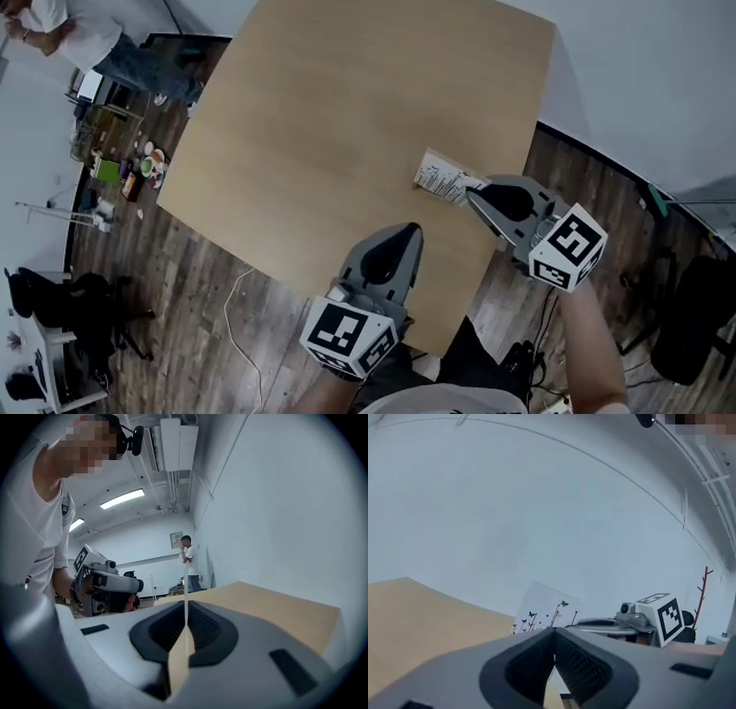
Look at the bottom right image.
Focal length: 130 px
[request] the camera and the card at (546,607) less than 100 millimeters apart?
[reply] No
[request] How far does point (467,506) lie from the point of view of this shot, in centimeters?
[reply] Roughly 70.0 centimeters.
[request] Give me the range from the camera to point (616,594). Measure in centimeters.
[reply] 92.2 centimeters or so.
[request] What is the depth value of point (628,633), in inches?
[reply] 6.3 inches from the camera.
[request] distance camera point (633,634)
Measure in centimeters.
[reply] 16.0 centimeters or so.
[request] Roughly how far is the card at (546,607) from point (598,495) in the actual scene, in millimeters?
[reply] Best guess: 952 millimeters.
